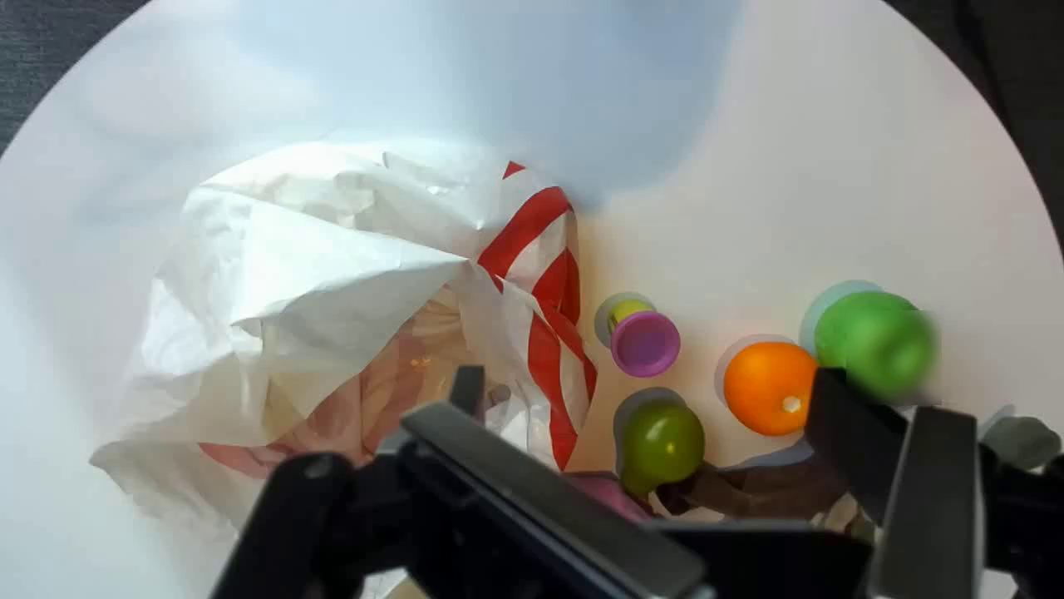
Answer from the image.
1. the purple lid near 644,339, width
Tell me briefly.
About 5.1 centimetres.
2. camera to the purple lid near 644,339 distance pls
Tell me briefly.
Somewhere near 44.6 centimetres.
